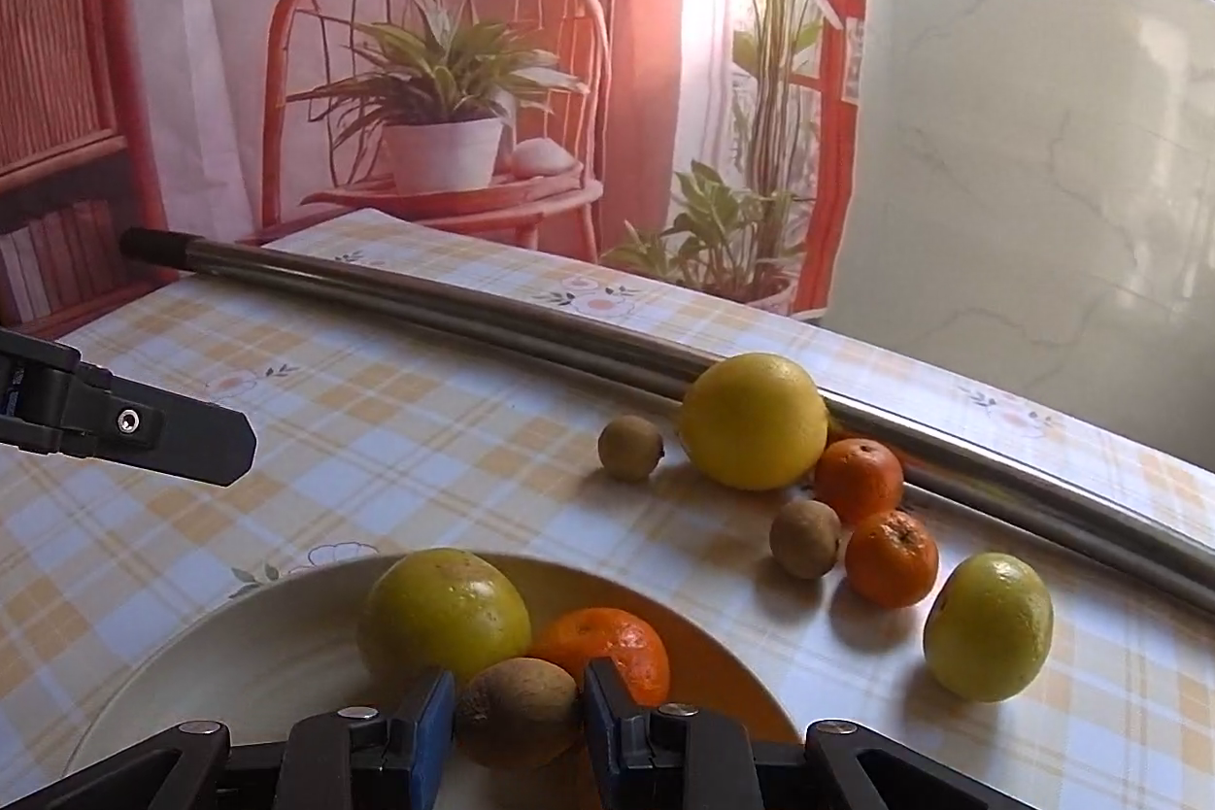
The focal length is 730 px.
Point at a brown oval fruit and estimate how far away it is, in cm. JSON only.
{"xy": [516, 719], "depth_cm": 12.8}
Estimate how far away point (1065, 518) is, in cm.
24.9
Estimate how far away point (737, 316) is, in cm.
44.9
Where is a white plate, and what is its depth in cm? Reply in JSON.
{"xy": [273, 657], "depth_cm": 21.4}
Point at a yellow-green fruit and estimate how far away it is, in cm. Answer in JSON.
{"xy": [754, 416], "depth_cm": 26.9}
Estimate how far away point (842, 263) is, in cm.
123.1
